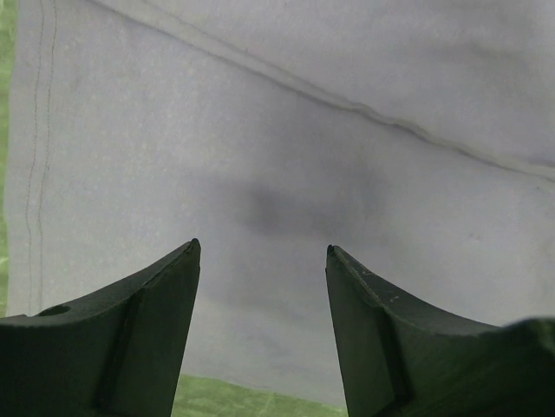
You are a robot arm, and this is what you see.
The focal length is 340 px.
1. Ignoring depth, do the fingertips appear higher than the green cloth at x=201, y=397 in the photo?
Yes
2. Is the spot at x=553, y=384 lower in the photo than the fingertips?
Yes
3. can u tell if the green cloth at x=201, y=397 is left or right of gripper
Left
